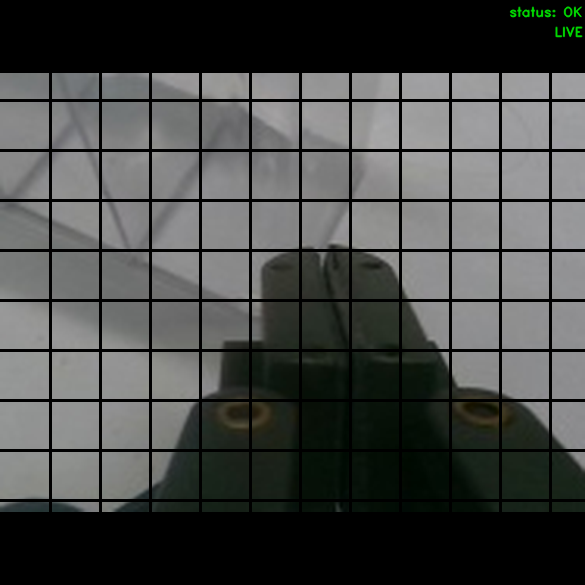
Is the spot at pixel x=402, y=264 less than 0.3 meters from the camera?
yes
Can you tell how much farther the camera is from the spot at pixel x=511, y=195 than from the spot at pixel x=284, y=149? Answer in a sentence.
The spot at pixel x=511, y=195 is farther from the camera than the spot at pixel x=284, y=149 by 0.08 meters.
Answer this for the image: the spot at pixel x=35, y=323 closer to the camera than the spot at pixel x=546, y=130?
yes
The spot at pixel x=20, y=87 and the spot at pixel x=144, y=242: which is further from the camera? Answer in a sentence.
Between the spot at pixel x=20, y=87 and the spot at pixel x=144, y=242, the one lying at greater depth is the spot at pixel x=144, y=242.
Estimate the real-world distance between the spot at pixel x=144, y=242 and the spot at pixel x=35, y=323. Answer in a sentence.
The spot at pixel x=144, y=242 and the spot at pixel x=35, y=323 sit about 0.03 meters from each other.
